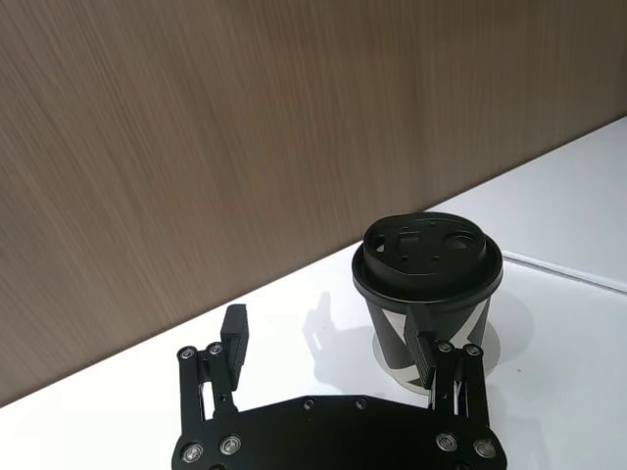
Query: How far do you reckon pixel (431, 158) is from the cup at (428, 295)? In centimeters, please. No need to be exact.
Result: 29 cm.
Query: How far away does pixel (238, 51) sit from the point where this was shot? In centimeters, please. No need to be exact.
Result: 31 cm.
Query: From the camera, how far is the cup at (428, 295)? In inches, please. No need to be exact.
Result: 8 in.
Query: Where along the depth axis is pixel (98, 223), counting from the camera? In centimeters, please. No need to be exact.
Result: 32 cm.
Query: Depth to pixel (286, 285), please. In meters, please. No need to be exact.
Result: 0.42 m.
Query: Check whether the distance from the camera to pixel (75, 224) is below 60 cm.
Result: Yes.
